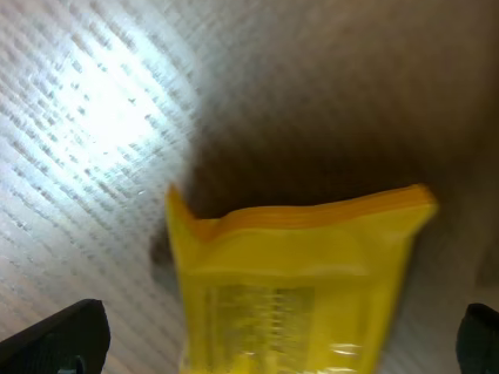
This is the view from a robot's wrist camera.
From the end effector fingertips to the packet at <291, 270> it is 0.025 metres.
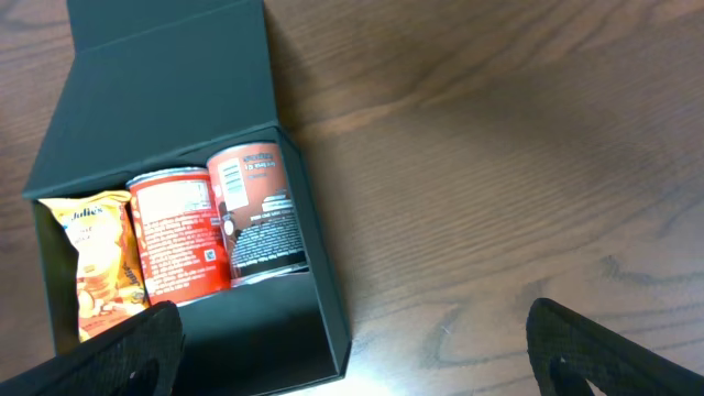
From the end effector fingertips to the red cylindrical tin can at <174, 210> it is 0.217 metres.
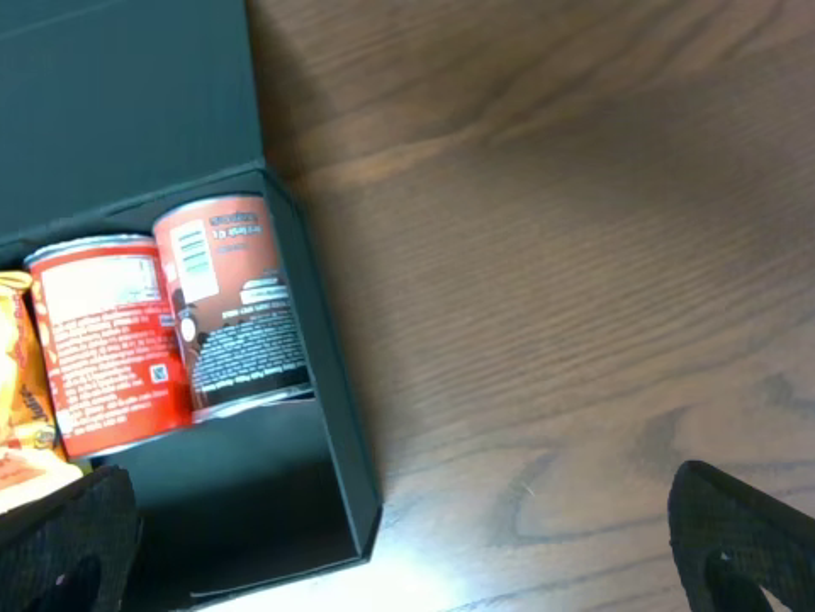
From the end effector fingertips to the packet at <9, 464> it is 0.237 metres.
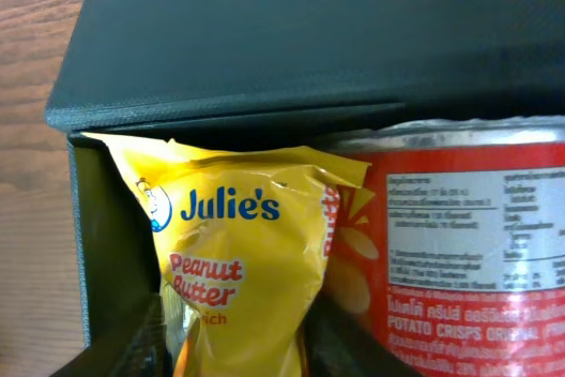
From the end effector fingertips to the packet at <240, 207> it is 0.038 metres.
